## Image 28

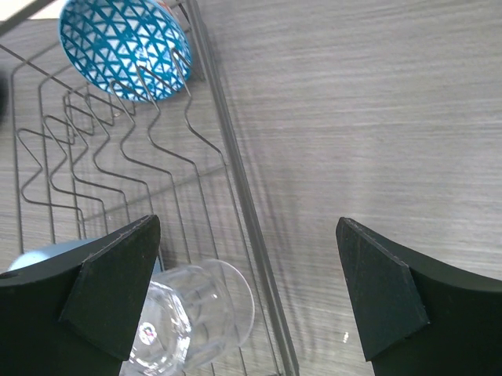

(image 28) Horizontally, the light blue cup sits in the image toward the left.
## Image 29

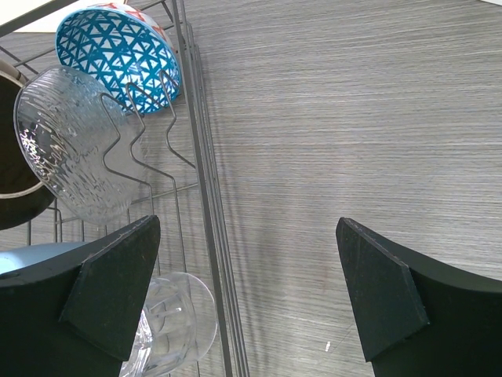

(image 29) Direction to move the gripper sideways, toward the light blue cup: left.
